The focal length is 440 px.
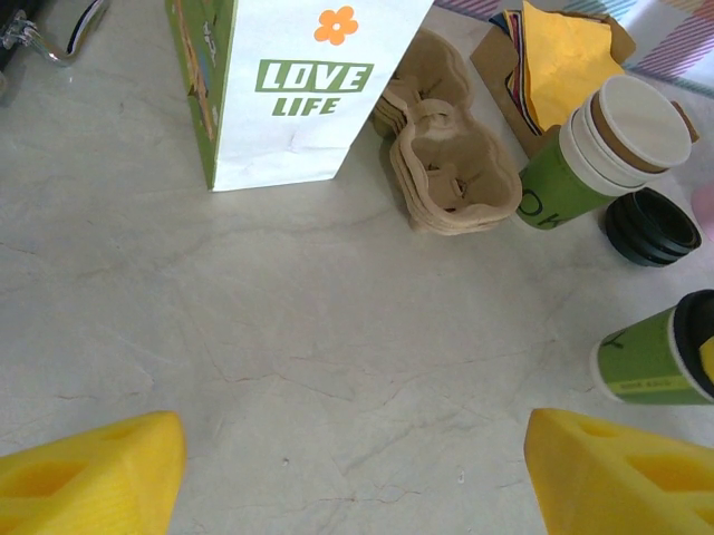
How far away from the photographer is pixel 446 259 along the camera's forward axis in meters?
0.407

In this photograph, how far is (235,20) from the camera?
21.7cm

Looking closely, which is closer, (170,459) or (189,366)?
(170,459)

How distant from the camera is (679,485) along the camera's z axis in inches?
2.73

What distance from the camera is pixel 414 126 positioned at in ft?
1.223

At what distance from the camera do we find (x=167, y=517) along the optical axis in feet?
0.279

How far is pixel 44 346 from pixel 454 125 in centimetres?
35.7

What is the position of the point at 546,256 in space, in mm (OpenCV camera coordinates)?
(201, -12, 448)

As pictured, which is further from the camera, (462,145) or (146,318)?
(462,145)

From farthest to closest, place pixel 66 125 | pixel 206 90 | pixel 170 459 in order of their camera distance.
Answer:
pixel 66 125 > pixel 206 90 > pixel 170 459

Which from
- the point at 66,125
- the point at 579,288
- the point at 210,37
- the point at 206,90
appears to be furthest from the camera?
the point at 579,288

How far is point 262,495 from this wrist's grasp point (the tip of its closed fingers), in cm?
23.3

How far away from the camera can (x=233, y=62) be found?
0.241 meters

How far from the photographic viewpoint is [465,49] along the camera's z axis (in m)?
0.539

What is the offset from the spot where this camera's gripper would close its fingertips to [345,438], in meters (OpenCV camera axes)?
(-0.005, 0.088, 0.225)

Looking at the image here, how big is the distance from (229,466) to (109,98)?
30.6cm

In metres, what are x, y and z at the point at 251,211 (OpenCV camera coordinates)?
(-0.082, -0.048, 0.362)

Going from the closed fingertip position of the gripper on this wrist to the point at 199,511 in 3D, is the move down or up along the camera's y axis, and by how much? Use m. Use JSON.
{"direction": "down", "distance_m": 0.117}

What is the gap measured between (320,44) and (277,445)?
0.258 m

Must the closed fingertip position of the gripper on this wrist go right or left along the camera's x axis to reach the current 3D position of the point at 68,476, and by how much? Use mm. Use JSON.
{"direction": "left", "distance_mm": 46}

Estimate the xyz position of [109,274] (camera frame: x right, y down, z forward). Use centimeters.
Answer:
(-17.1, 0.4, 30.9)

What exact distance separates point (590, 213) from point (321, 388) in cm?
37.1

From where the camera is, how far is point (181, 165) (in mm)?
358

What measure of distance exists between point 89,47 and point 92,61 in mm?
16

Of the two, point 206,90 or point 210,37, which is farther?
point 206,90

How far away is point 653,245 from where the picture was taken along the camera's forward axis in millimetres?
445

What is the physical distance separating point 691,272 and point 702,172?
0.612 feet
